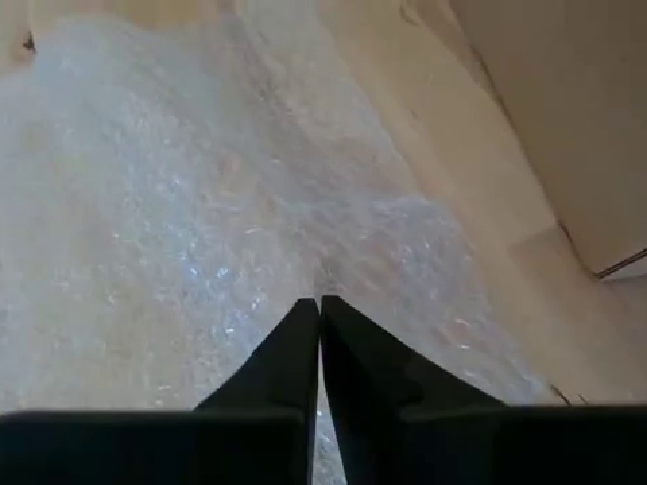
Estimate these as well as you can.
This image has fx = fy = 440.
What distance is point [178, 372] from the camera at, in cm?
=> 18.4 cm
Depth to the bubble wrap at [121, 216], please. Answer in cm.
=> 21.7 cm
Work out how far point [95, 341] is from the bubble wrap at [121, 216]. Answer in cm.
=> 6.5 cm
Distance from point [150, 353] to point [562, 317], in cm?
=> 17.7 cm
